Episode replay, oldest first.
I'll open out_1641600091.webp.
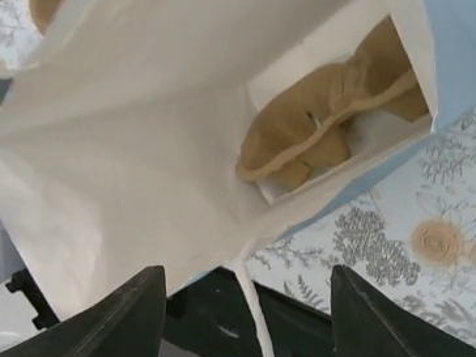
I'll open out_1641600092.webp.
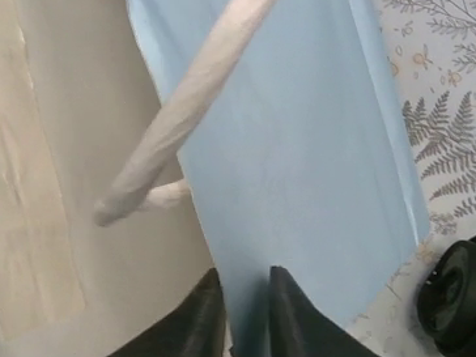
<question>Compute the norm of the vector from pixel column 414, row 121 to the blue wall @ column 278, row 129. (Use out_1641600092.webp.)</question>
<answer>Around 27.6 cm</answer>
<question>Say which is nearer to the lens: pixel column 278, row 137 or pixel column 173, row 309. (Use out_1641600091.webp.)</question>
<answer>Pixel column 278, row 137</answer>
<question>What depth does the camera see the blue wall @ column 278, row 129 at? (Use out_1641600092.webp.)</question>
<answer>Around 17.8 cm</answer>
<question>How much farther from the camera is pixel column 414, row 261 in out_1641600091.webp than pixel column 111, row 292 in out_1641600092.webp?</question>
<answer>19.6 cm</answer>
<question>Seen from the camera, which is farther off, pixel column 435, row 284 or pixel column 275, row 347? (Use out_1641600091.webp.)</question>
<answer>Pixel column 275, row 347</answer>
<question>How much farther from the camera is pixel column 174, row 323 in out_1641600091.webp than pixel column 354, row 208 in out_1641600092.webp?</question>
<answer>40.8 cm</answer>
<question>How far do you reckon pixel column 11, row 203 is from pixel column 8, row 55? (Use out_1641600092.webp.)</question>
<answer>Around 6.7 cm</answer>
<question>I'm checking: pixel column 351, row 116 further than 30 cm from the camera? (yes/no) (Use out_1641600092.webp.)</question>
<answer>No</answer>
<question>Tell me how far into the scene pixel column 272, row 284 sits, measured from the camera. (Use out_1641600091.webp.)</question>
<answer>Around 52.0 cm</answer>
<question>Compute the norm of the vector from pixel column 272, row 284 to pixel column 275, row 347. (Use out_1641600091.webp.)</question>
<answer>Around 7.5 cm</answer>
